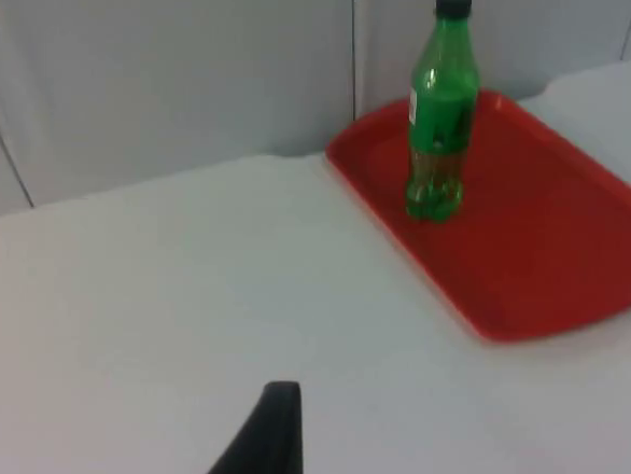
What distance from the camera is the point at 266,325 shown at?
0.61 metres

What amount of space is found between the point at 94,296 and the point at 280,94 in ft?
1.02

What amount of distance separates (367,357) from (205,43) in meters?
0.37

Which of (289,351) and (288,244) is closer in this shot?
(289,351)

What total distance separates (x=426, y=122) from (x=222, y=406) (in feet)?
1.03

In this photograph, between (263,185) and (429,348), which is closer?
(429,348)

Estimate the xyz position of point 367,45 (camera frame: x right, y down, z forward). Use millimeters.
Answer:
(60, -221, 770)

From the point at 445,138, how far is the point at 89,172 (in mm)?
397

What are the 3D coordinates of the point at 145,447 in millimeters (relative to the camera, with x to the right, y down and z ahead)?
(-135, 168, 528)

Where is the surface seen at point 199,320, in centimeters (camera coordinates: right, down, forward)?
(-10.9, 7.9, 62.2)

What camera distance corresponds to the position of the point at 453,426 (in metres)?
0.53

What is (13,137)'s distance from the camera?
0.69 m

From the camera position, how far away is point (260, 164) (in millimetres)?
799

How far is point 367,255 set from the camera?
0.67 meters

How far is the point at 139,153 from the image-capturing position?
0.76 meters

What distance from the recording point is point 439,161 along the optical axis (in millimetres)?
648

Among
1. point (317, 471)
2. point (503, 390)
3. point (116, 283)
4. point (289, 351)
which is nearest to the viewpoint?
point (317, 471)

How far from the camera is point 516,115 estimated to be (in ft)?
2.72

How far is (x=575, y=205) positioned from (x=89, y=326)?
512 mm

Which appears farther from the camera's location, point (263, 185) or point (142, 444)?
point (263, 185)

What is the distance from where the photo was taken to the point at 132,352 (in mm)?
598

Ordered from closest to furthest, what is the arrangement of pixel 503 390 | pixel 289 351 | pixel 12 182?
pixel 503 390 → pixel 289 351 → pixel 12 182

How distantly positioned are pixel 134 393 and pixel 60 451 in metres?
0.07
